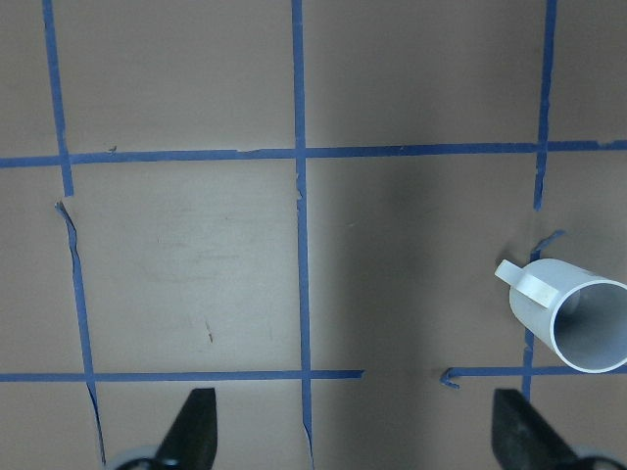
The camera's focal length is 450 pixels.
how far forward along the gripper's pointing direction is the cup @ (573,307) relative to the finger tips
Use a full sentence. The forward offset of the cup @ (573,307) from the gripper's fingertips along the tool axis is 30.9 centimetres.
Could you tell me how far to the left or right the cup @ (573,307) is from the fingers? Use a full sentence. Relative to the jaws, the side-to-side position of the cup @ (573,307) is 25.7 centimetres right.
